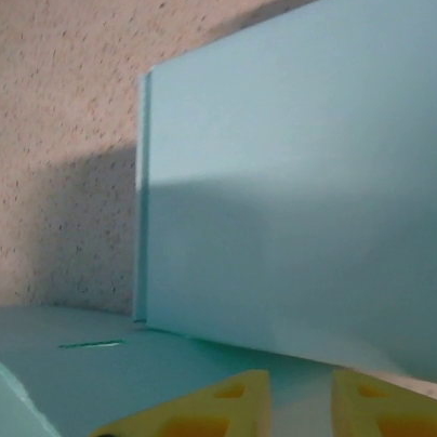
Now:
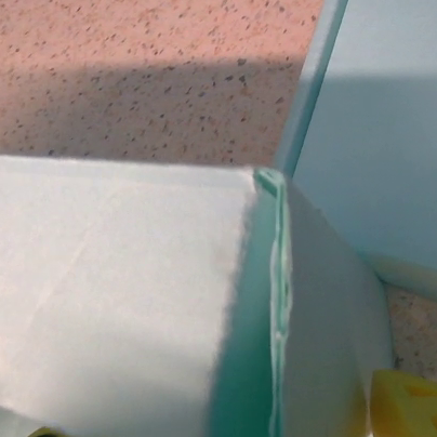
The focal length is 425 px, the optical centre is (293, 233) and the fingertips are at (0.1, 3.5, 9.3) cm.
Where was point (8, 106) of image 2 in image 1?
[32, 196]
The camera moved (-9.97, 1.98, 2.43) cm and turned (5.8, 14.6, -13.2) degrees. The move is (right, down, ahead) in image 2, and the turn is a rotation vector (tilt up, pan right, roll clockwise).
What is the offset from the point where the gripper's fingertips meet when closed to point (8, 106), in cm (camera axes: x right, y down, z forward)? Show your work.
Same point in image 1: (32, 196)
Lens distortion: small
Without the rotation = (32, 196) rotated by (-5.8, -14.6, 13.2) degrees = (-128, 151)
Shift in x = -128 - 8 = -136 px
Pixels from centre = -128 - 293 = -421 px
Depth = (focal length * move right - pixels from centre * move ahead) / shift = (425 * (-9.97) - (-421) * 2.43) / (-136) = (-4237.25 - (-1023.03)) / (-136) = -3214.22 / (-136) = 23.6 cm
Right of the camera: about -16.1 cm
Down from the camera: about -7.2 cm
From the fingertips = (right, down, depth) - fingertips = (-16.1, -7.2, 23.6) - (0.1, 3.5, 9.3) = (-16.2, -10.7, 14.3) cm
Between the fingers? no
